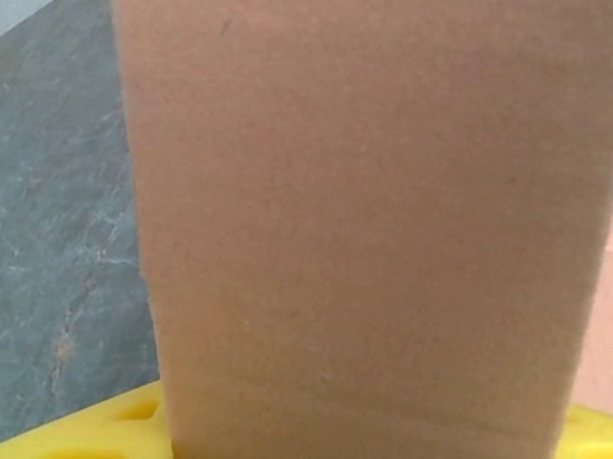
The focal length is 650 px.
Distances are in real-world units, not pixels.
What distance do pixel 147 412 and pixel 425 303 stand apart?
0.044 meters

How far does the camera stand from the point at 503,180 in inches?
1.86

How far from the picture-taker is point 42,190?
18.06 inches

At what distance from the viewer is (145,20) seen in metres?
0.048

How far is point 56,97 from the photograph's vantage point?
547 millimetres

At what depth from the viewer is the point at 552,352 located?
0.053m

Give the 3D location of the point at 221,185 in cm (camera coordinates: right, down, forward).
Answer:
(-0.7, -0.4, 5.3)

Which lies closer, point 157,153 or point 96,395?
point 157,153

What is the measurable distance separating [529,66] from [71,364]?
0.343m

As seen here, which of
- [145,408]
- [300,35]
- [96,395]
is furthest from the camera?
[96,395]

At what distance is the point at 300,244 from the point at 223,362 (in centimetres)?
1.6

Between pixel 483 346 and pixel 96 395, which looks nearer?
pixel 483 346

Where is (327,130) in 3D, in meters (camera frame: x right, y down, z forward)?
(0.002, -0.008, 0.049)

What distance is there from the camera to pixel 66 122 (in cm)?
51.6

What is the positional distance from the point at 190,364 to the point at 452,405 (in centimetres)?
2.5

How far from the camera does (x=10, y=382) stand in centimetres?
34.6

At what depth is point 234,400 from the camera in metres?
0.064

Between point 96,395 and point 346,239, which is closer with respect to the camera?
point 346,239

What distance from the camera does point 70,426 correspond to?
3.06 inches

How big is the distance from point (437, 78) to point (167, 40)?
2.0 cm

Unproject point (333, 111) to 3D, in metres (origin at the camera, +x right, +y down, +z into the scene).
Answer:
(0.002, -0.009, 0.048)

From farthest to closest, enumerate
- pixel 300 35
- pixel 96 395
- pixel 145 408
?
pixel 96 395 → pixel 145 408 → pixel 300 35
